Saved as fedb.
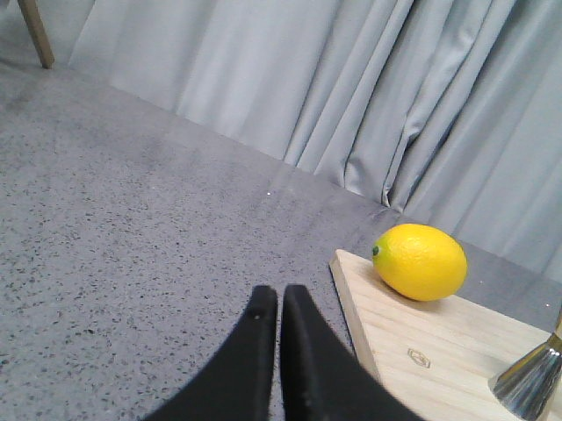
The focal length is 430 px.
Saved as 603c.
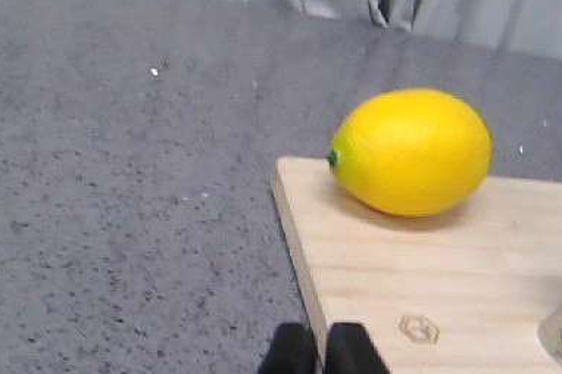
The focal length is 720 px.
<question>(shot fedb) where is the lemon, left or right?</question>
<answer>Right.</answer>
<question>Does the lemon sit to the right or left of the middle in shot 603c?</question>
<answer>Right.</answer>
